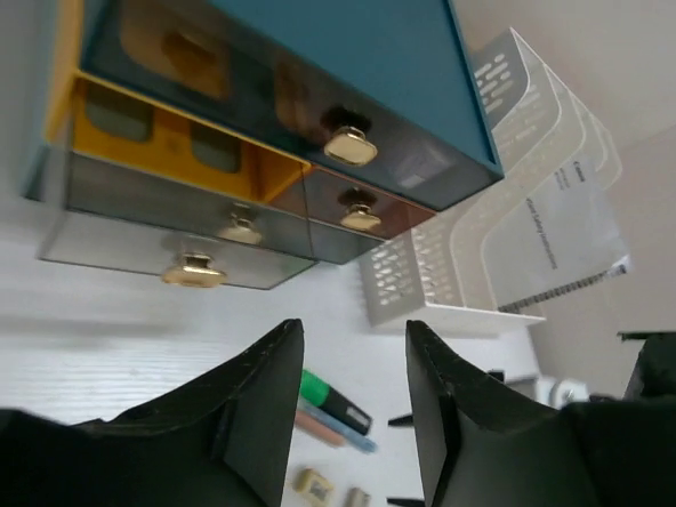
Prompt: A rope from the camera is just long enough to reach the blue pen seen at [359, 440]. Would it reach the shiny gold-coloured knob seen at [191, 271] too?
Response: yes

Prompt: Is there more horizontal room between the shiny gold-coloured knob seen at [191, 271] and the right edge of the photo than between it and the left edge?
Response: yes

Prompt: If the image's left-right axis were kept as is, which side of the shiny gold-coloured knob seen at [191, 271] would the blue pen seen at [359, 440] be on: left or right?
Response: right

